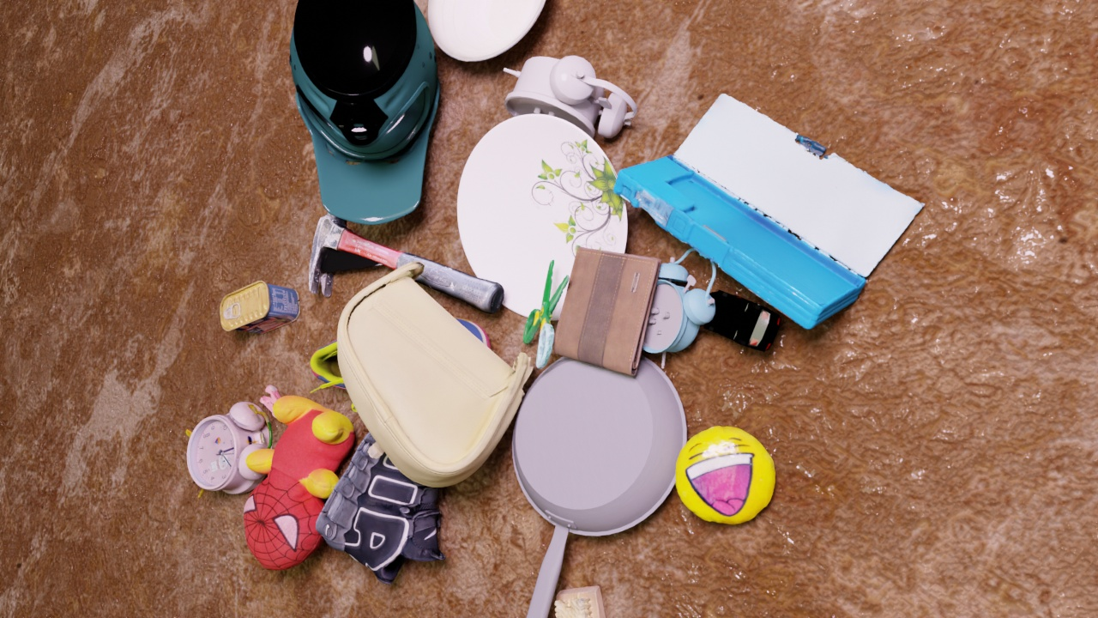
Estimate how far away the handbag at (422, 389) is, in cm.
86.0
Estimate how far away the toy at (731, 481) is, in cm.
75.5
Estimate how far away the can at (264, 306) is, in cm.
110.8
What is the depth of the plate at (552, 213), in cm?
88.8
